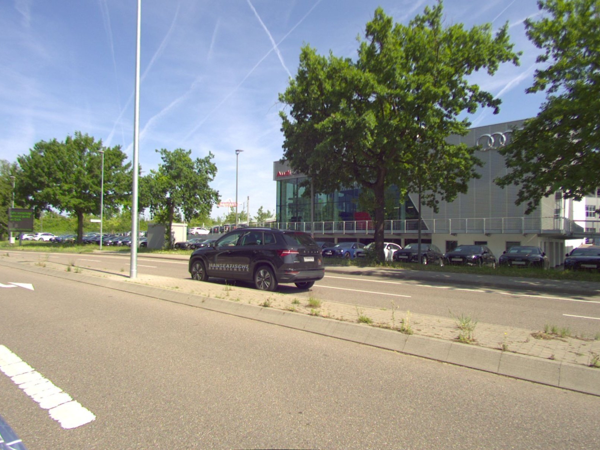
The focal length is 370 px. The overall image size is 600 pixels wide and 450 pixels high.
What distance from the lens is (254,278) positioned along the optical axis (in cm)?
910

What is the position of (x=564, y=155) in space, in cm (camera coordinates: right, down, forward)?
(935, -241, 1377)

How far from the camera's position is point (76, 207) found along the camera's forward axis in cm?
4383

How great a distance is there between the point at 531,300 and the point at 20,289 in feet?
41.9

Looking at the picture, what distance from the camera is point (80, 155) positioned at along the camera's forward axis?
44653 mm

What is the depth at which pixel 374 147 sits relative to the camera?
1765 cm

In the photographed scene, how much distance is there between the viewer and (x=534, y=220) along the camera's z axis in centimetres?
3154

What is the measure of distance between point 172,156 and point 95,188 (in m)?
15.4

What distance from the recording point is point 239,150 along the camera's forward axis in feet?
99.3

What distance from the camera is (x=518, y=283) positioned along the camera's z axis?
12.7 metres

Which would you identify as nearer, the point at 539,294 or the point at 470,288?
the point at 539,294

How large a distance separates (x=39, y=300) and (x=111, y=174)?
128ft

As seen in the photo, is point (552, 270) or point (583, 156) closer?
point (583, 156)

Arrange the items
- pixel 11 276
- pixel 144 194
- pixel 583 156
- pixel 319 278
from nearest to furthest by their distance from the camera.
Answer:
1. pixel 319 278
2. pixel 11 276
3. pixel 583 156
4. pixel 144 194

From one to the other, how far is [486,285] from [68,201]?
40726mm

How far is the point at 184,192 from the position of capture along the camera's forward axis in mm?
30467

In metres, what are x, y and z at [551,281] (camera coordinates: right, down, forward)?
(8.59, 1.88, 13.29)

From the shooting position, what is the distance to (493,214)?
33.4m

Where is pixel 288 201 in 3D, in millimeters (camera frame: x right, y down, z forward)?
(-2103, -4324, 69769)

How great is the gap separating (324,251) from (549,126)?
42.6ft

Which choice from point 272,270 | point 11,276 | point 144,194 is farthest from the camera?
point 144,194

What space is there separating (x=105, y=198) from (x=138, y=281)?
43.8 meters

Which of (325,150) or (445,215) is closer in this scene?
(325,150)
